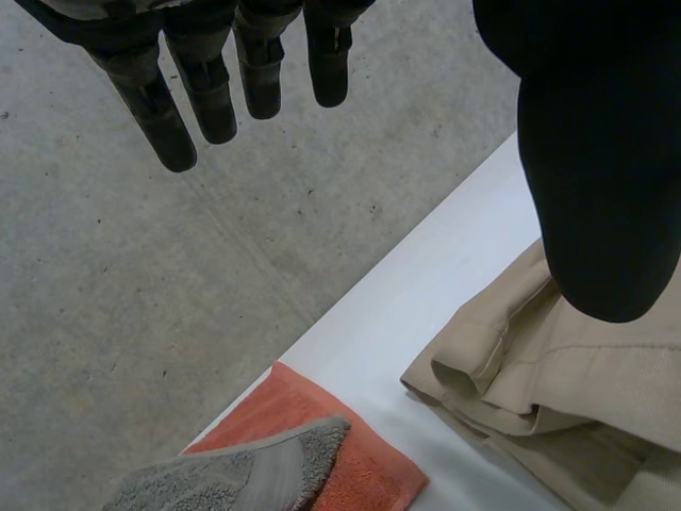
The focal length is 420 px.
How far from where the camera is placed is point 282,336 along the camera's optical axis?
0.66 metres

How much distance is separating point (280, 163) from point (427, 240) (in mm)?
264

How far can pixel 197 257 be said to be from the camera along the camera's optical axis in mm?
617

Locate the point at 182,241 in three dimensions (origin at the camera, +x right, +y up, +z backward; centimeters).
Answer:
(-23.3, 2.6, -61.1)

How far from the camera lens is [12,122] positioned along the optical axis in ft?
1.77

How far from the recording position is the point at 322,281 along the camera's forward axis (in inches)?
27.18

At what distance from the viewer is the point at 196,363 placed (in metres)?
0.61

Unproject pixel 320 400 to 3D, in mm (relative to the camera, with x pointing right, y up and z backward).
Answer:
(-20, -139, -409)

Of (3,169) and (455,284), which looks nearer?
(455,284)

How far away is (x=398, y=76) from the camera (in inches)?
30.31

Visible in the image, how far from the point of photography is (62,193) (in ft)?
1.82

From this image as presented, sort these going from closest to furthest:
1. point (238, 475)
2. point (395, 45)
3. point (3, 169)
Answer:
point (238, 475), point (3, 169), point (395, 45)

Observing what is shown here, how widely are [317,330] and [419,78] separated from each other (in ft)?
1.67

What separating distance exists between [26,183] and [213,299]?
28.4 centimetres

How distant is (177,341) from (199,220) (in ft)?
0.58

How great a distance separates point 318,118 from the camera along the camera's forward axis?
2.311 feet

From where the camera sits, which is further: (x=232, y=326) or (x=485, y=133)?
(x=485, y=133)
